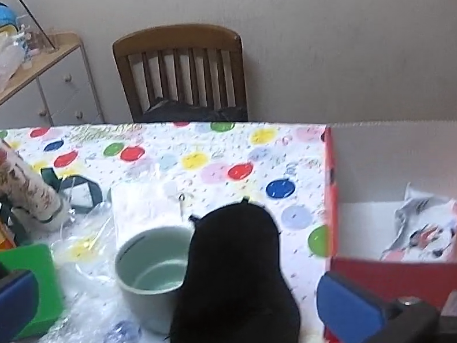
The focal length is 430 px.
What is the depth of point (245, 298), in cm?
34.1
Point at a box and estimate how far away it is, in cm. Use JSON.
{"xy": [453, 159], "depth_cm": 40.9}
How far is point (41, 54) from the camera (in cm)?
130.6
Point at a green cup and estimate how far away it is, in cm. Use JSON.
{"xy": [152, 261], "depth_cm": 40.8}
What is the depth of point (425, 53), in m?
1.105
